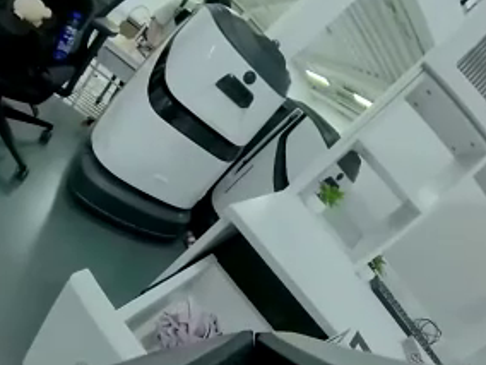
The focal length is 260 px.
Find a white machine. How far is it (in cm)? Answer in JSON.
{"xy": [201, 98], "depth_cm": 93.8}
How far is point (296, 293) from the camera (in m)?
0.352
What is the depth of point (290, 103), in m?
1.487
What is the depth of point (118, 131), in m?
0.978
